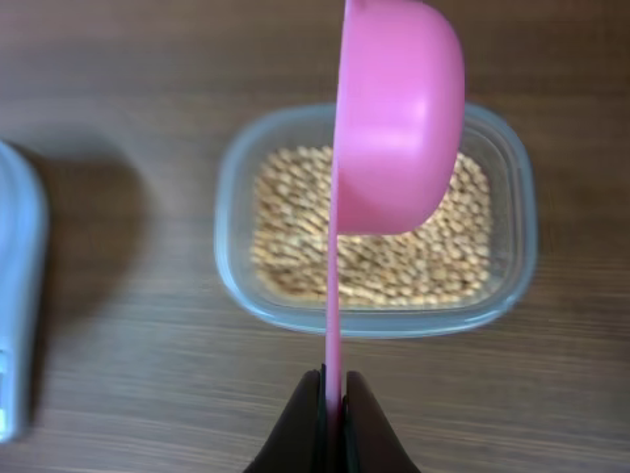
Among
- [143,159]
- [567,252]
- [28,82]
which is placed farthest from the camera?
[28,82]

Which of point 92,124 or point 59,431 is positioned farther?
point 92,124

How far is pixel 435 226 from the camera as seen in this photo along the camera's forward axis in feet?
0.815

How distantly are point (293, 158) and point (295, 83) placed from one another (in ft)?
0.305

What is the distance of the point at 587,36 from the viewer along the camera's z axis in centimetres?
28.5

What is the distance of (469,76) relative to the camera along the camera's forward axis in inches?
11.57

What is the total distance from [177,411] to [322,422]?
0.809 feet

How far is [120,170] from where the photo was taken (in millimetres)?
328

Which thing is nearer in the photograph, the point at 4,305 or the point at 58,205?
the point at 4,305

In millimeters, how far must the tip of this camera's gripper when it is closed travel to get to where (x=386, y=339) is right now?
184

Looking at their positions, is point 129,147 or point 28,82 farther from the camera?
point 28,82

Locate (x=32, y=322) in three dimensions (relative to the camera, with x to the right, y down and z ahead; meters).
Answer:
(-0.200, 0.061, 0.308)

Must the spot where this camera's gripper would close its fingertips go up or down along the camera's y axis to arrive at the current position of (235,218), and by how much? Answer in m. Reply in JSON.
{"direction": "up", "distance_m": 0.044}

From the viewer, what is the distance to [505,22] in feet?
0.973

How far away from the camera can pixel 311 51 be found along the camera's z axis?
319mm

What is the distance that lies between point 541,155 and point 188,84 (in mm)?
262

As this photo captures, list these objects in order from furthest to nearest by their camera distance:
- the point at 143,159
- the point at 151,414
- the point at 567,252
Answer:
the point at 143,159, the point at 151,414, the point at 567,252

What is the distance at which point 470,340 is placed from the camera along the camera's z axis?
262 millimetres

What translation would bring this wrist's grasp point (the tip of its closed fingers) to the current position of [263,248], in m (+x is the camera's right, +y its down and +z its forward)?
(-0.033, -0.028, 0.150)

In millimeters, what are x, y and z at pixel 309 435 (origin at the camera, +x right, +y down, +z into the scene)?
(-1, 30, 65)

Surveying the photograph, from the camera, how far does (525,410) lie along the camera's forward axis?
249mm

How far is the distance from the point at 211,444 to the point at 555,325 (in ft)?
0.757

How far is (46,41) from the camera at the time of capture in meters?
0.363

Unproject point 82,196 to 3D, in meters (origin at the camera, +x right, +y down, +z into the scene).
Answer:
(-0.176, -0.030, 0.329)

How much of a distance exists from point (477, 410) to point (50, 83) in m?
0.402

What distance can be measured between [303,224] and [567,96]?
0.200 metres

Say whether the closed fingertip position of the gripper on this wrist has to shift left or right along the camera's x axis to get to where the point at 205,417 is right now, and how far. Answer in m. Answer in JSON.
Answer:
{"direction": "left", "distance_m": 0.076}
